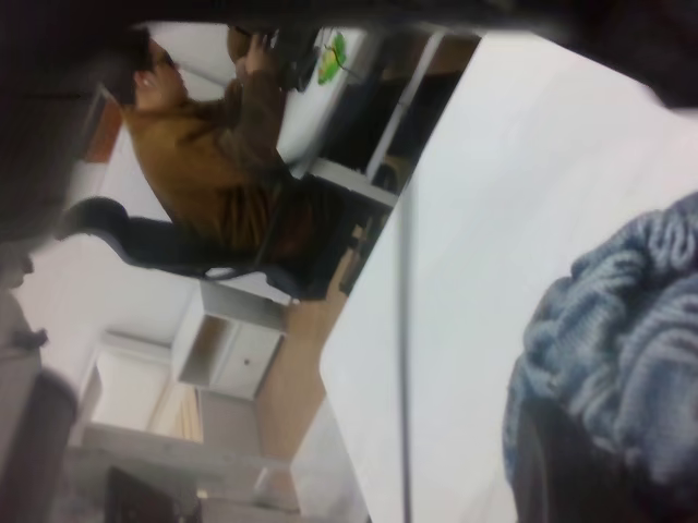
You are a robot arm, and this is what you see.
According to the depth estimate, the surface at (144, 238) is 196 cm from the camera.
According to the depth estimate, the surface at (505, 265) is 54 cm from the camera.
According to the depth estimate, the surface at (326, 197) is 192 cm from the camera.
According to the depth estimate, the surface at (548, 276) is 50 cm from the camera.
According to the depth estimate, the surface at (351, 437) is 69 cm from the camera.
